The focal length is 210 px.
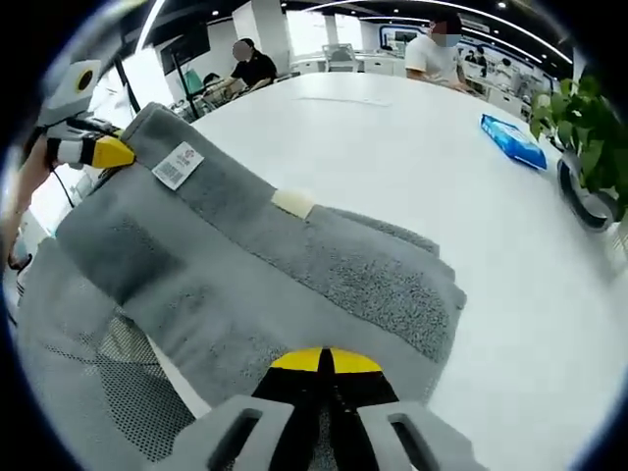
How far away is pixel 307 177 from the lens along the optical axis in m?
0.23

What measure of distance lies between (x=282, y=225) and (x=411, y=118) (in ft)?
1.17

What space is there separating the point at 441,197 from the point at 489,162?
0.17 m

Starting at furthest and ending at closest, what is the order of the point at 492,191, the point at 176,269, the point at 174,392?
the point at 492,191 → the point at 176,269 → the point at 174,392

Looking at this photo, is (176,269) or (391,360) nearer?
(391,360)

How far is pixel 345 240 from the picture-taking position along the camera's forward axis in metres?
0.15

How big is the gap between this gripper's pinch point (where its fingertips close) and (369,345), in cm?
2.3

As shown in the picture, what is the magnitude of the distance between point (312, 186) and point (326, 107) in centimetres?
31.2

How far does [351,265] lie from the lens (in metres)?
0.14

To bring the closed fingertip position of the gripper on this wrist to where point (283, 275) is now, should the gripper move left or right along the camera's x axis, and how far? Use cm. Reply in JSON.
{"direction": "left", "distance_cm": 3.9}

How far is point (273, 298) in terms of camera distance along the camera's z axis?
0.14m

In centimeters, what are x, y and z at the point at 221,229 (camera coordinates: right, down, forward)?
(-9.0, -2.0, 17.1)

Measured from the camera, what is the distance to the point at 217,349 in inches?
4.65

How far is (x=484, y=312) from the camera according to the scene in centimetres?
11.7

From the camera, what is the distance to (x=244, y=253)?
15.9 cm

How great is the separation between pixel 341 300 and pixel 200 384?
0.391 feet

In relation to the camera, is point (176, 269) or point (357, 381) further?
point (176, 269)

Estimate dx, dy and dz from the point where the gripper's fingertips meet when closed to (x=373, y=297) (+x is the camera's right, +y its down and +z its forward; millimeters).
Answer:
(22, -25, 1)

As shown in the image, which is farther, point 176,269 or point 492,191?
point 492,191

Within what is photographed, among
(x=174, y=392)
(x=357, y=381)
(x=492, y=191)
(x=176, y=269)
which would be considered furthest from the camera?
(x=492, y=191)

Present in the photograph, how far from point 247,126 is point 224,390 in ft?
1.59

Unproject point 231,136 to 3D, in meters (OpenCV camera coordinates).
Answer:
(-0.195, -0.246, 0.366)

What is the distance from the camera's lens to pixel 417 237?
153 millimetres

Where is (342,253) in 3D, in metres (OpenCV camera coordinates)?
(0.015, 0.002, 0.150)

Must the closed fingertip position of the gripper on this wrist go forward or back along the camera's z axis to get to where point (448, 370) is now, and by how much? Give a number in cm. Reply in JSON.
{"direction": "back", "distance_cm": 2.7}

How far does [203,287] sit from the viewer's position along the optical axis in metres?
0.15

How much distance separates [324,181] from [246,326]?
0.17 metres
